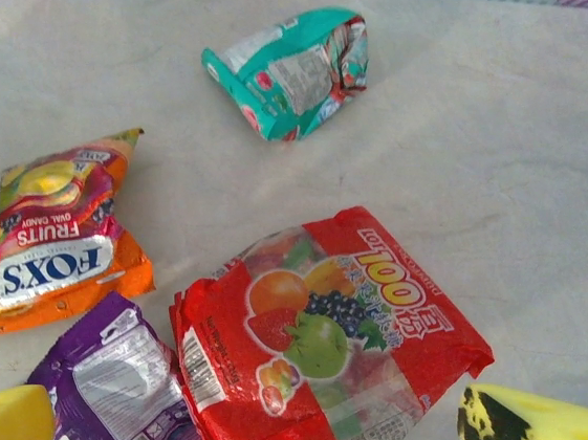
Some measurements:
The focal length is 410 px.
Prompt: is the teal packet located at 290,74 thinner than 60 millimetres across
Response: No.

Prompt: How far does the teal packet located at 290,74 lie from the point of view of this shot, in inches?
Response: Roughly 13.4 inches.

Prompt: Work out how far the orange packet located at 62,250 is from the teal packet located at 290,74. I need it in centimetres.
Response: Roughly 22.8 centimetres.

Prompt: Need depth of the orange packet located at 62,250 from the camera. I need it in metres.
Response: Roughly 0.297 metres.

